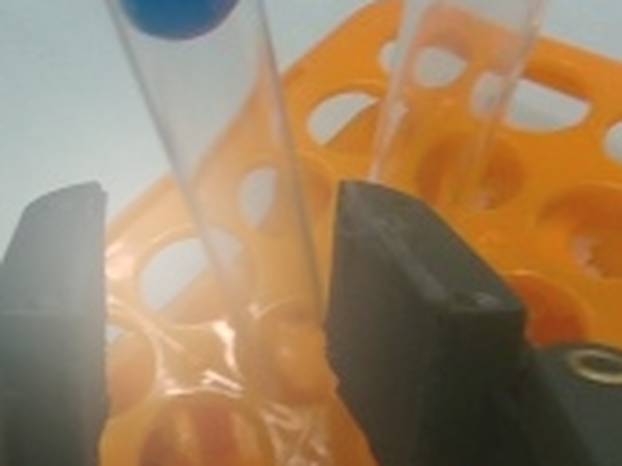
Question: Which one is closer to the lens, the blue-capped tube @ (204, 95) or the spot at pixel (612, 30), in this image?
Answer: blue-capped tube @ (204, 95)

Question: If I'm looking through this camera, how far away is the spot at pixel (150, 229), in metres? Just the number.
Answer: 0.133

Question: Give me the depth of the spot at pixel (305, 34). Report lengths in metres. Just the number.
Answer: 0.243

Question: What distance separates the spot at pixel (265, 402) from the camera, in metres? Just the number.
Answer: 0.113

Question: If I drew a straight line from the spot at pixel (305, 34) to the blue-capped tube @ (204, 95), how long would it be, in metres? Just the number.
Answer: 0.172

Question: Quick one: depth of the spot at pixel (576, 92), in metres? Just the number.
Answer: 0.156

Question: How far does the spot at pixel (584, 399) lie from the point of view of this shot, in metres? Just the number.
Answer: 0.070

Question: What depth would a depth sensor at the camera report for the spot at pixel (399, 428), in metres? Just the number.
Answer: 0.079

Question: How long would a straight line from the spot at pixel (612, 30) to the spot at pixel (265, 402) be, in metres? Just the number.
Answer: 0.173

